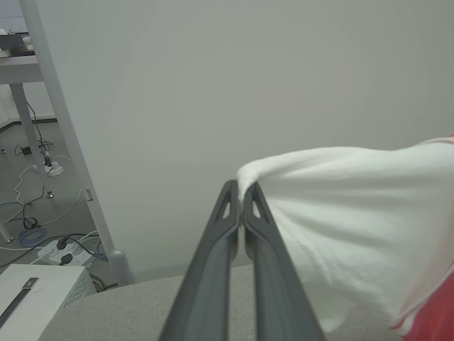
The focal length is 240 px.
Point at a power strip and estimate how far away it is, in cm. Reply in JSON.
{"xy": [50, 255], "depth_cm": 94.3}
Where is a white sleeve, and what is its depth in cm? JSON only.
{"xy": [368, 205], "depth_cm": 12.8}
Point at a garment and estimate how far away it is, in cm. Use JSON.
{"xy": [411, 227], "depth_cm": 13.4}
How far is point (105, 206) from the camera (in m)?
0.611
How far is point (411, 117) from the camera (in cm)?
61.0
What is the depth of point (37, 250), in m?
1.012
